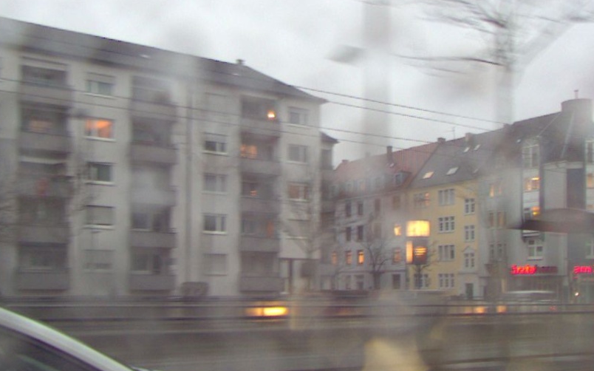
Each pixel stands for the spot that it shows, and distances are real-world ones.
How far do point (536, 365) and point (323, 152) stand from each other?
5436 centimetres

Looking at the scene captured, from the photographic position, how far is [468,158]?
29.5 m

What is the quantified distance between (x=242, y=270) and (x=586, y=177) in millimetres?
40817

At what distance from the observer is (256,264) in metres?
52.4

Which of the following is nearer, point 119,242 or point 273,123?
point 119,242

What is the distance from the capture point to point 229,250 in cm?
4977

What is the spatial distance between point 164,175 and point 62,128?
8.01m

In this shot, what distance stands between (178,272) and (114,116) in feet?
34.2

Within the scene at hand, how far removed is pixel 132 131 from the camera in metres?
45.8

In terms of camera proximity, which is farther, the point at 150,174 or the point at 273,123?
the point at 273,123

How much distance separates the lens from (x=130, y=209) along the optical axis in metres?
47.2

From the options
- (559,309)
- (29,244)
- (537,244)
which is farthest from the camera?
(537,244)

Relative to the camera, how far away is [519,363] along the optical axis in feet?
36.5

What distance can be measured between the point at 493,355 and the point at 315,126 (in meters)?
43.8

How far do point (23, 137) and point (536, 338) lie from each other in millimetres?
35896

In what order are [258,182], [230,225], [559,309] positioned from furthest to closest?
1. [258,182]
2. [230,225]
3. [559,309]

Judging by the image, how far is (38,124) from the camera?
145 ft

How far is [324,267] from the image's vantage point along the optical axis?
6292 centimetres

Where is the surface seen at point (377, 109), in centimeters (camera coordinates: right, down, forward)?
(113, -104, 1077)

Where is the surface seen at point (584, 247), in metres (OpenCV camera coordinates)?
(5.52, 1.19, 14.51)

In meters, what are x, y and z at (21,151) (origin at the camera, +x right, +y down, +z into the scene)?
(-16.18, -1.89, 42.05)

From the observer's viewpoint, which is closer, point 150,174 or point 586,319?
point 586,319

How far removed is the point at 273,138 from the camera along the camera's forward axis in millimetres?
53106
